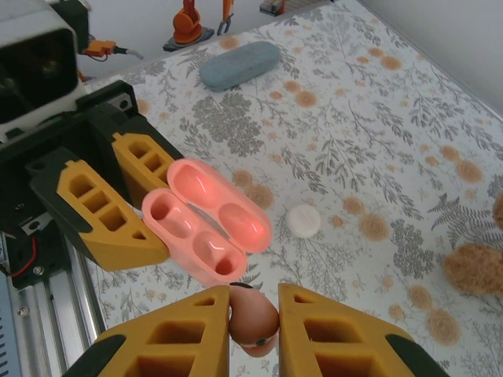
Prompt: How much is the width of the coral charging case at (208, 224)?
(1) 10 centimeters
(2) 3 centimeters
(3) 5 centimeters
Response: (3) 5 centimeters

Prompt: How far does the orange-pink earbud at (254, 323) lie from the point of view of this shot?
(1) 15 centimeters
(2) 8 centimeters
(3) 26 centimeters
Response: (2) 8 centimeters

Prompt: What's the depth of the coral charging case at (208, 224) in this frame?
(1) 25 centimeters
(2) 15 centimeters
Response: (2) 15 centimeters

